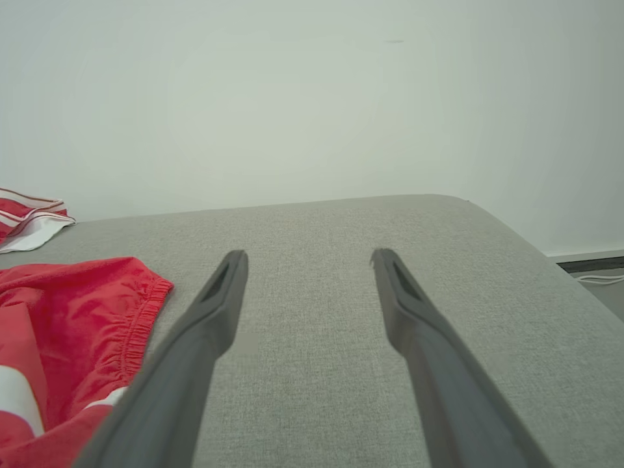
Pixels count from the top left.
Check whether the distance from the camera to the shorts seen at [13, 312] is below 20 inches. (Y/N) Y
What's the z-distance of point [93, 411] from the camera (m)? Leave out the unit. 0.170
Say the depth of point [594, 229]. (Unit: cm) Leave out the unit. 79.1
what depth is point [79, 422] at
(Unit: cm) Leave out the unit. 15.5
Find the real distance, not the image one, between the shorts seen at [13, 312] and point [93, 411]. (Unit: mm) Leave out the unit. 120
